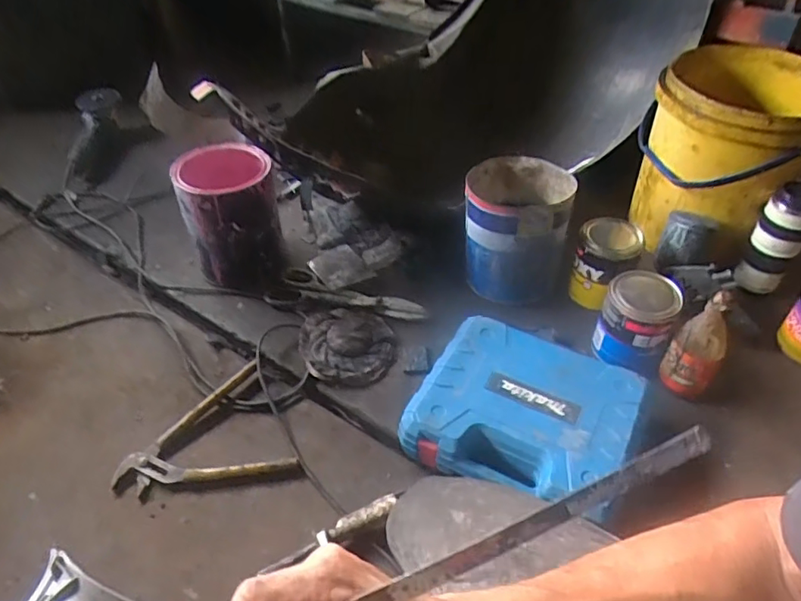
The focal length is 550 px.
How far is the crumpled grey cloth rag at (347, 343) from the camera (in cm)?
89.2
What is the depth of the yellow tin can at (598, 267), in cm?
94.0
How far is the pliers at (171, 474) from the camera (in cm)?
76.4
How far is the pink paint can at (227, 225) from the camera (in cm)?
97.6
